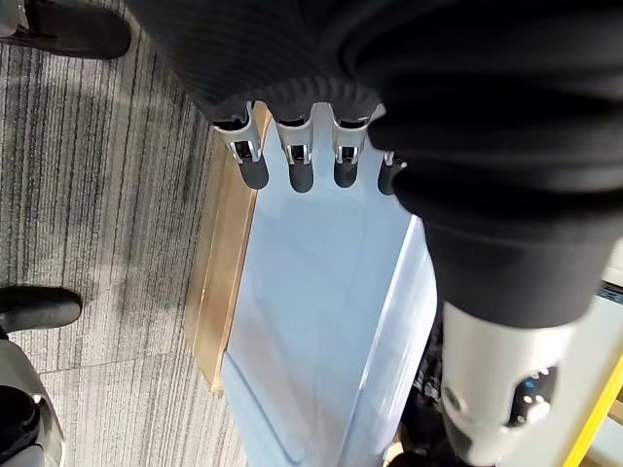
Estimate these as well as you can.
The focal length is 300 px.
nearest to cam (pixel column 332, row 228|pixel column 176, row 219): pixel column 332, row 228
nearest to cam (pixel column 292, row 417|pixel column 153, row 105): pixel column 292, row 417
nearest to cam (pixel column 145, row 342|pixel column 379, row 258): pixel column 379, row 258
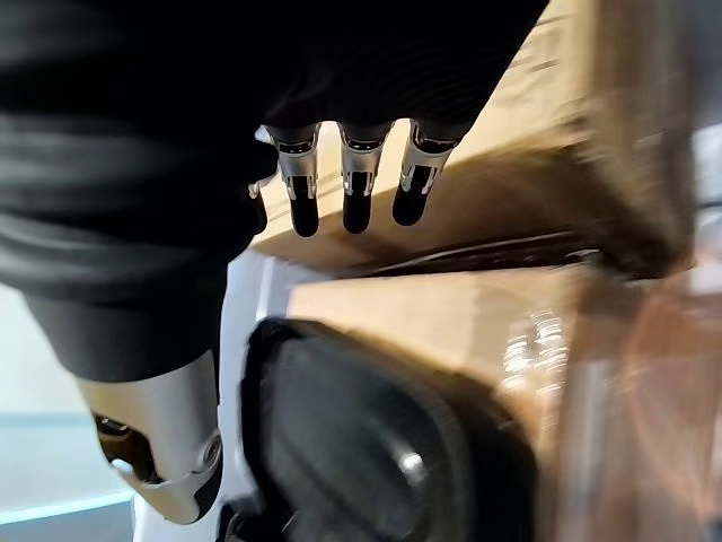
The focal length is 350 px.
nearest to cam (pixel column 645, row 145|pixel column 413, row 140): pixel column 413, row 140
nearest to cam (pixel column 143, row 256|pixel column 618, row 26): pixel column 143, row 256
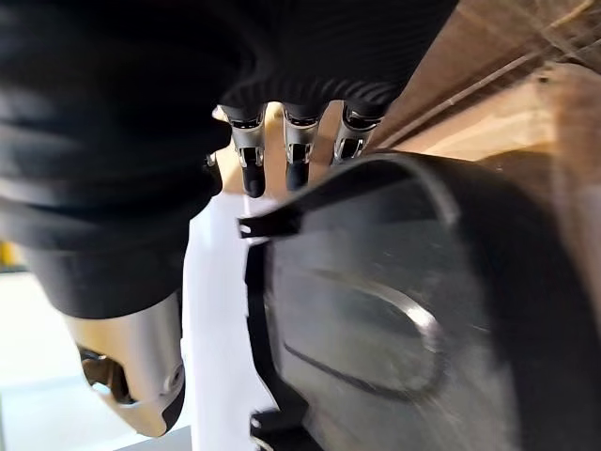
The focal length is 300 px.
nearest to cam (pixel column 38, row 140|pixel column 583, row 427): pixel column 38, row 140
